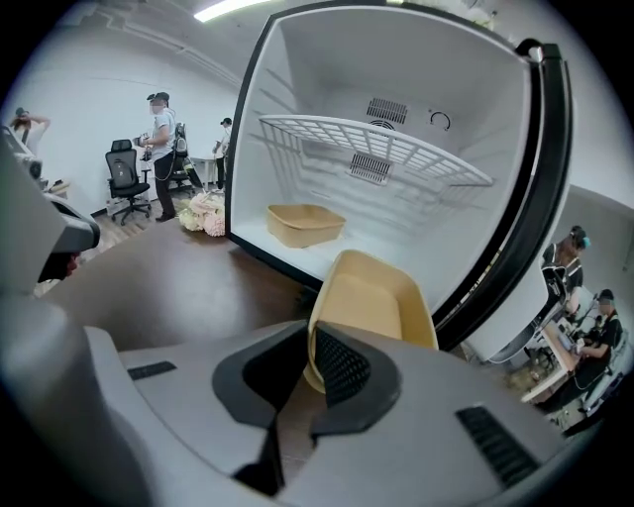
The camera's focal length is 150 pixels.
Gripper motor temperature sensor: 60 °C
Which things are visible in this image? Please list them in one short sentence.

A robotic gripper, two tan containers, an open refrigerator with a white wire shelf, a table, pale flowers, office chairs and several people are visible.

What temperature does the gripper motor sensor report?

The gripper motor sensor reports 60 °C.

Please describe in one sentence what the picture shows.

A gripper holds a tan container in front of an open white refrigerator that has another tan container inside, while several people stand or sit in the room behind.

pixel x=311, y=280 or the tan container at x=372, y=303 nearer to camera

tan container at x=372, y=303

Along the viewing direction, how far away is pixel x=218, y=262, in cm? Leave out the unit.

26.4

